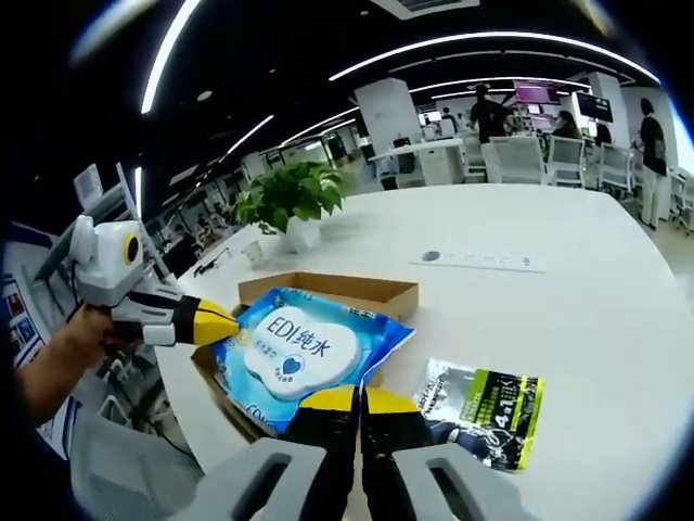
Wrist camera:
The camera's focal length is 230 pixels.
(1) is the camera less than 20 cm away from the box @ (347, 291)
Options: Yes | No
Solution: No
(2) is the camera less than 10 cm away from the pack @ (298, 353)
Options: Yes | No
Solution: No
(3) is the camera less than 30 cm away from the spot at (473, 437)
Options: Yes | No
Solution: Yes
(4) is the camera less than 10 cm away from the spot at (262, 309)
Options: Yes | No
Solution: No
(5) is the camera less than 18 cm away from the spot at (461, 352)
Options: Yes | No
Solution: No
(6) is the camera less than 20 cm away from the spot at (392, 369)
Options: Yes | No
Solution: No
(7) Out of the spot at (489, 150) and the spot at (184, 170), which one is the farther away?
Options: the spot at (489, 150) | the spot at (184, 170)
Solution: the spot at (184, 170)
